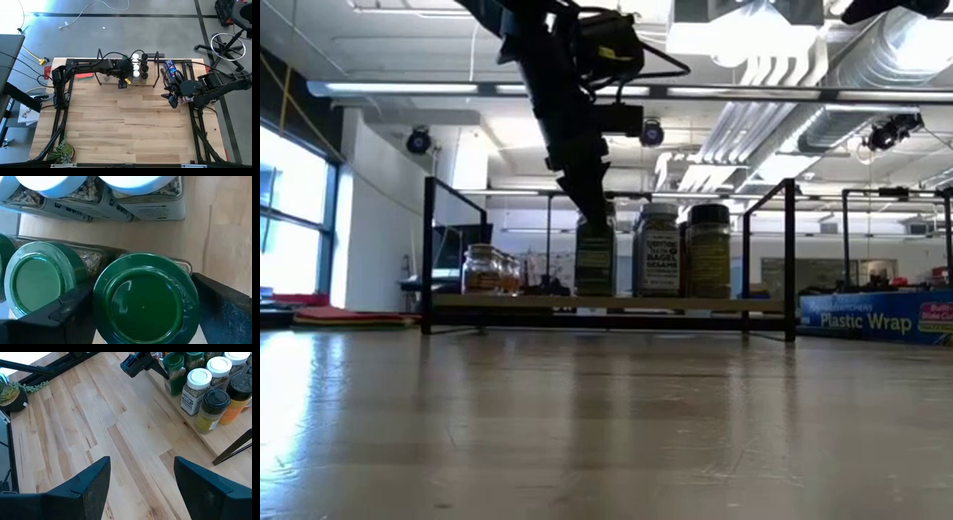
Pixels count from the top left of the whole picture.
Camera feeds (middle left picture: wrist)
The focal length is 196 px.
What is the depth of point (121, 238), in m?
0.242
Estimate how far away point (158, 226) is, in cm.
22.9
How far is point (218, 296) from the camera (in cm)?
7.6
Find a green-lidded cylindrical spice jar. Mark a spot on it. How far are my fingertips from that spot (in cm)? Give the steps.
Where the fingertips would meet: at (145, 281), depth ≈ 11.0 cm
Green-lidded cylindrical spice jar: at (144, 305), depth ≈ 7.7 cm
Ahead = object depth - fingertip depth = 7.7 - 11.0 = -3.3 cm
Right of the fingertips ≈ -0.3 cm
Down from the fingertips ≈ 0.4 cm
Total distance = √(ahead² + right² + down²) = √((-3.3)² + (-0.3)² + 0.4²) = 3.3 cm
